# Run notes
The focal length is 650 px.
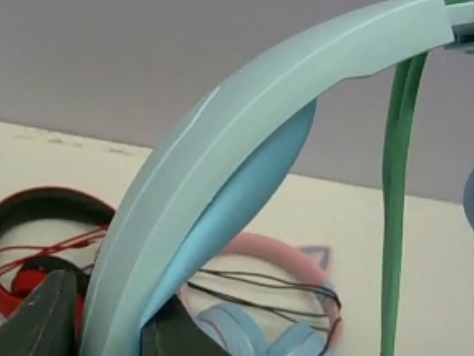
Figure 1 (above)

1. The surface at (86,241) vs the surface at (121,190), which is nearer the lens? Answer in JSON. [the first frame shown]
{"estimate": "surface at (86,241)"}
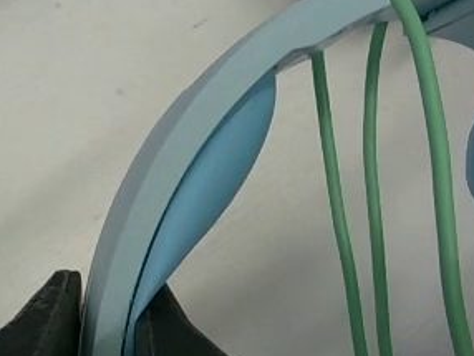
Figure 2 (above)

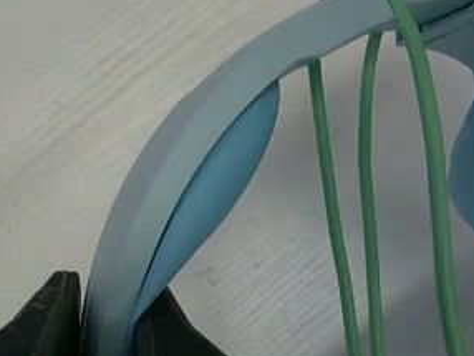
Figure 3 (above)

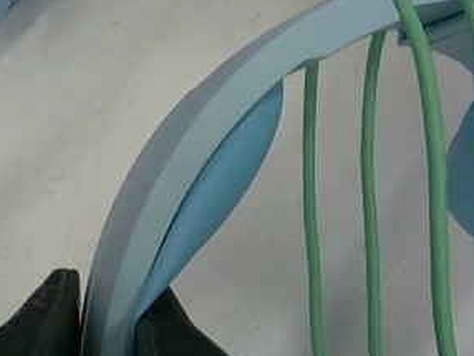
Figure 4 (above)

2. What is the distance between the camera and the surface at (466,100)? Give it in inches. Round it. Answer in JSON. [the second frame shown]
{"estimate_in": 15}
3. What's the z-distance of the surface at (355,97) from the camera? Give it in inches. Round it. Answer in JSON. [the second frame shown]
{"estimate_in": 15}
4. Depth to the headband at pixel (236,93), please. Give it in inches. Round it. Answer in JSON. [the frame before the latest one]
{"estimate_in": 5}
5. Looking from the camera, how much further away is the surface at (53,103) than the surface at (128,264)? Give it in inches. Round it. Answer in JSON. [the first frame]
{"estimate_in": 25}
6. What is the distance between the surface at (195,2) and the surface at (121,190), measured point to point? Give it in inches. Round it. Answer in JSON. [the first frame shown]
{"estimate_in": 9}
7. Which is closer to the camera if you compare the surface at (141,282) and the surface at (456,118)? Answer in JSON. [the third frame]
{"estimate": "surface at (141,282)"}
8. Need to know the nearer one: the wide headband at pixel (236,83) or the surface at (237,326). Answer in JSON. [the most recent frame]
{"estimate": "wide headband at pixel (236,83)"}
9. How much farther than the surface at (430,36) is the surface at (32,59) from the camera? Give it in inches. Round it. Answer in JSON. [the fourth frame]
{"estimate_in": 7}
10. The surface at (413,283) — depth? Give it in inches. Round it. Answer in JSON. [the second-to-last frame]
{"estimate_in": 12}
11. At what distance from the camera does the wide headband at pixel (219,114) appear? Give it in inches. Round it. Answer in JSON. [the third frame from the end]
{"estimate_in": 5}
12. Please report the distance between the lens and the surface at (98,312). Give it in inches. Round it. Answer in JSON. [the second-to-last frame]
{"estimate_in": 4}
